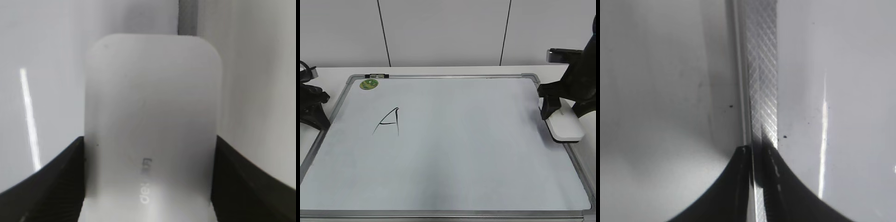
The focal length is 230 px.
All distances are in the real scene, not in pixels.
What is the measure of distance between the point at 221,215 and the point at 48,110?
0.167m

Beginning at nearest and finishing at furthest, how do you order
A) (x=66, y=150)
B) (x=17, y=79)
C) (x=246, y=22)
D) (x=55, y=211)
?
1. (x=55, y=211)
2. (x=66, y=150)
3. (x=246, y=22)
4. (x=17, y=79)

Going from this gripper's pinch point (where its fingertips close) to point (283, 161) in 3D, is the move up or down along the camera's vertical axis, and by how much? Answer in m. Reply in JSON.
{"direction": "down", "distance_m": 0.025}

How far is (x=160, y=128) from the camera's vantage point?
0.104 m

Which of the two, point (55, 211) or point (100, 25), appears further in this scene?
point (100, 25)

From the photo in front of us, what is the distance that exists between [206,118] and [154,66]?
0.034 metres

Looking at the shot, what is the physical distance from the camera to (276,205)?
0.203 ft

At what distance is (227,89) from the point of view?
0.617ft

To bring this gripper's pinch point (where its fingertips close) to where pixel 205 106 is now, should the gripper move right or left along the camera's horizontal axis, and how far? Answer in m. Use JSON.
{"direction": "right", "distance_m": 0.027}

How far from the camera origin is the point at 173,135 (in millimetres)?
105

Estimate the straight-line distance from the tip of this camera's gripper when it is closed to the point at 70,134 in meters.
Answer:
0.111

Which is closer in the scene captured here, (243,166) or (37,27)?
(243,166)

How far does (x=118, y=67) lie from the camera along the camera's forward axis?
10.3 cm

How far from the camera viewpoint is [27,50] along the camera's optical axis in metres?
0.193

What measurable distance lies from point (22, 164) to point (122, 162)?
160mm

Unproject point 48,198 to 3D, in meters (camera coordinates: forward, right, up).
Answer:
(0.070, -0.031, -0.029)

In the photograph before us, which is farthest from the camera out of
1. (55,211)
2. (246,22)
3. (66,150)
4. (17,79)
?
(17,79)

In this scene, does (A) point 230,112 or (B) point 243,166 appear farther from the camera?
(A) point 230,112

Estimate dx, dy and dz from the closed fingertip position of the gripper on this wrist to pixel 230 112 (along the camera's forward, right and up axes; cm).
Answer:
(7.1, 7.0, 1.7)

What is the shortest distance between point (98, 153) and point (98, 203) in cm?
2.5

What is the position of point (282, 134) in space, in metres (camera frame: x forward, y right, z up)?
(0.193, 0.112, -0.027)

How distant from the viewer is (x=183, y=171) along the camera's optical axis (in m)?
0.106

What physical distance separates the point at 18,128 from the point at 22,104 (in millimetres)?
24

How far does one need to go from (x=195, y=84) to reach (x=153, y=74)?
19 millimetres

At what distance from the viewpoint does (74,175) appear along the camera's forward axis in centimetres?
9.3

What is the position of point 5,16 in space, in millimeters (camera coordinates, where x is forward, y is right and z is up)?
(188, -118, 71)

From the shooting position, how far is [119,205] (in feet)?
0.359
